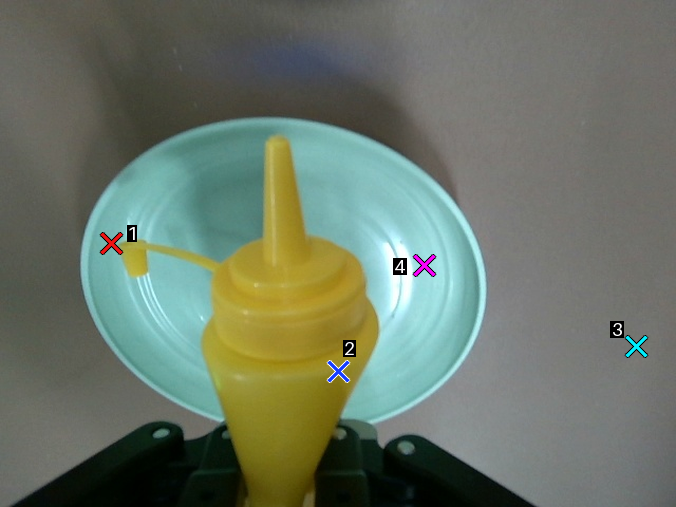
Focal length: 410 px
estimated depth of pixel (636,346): 26.4 centimetres
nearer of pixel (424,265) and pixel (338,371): Pixel (338,371)
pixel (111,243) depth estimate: 19.8 centimetres
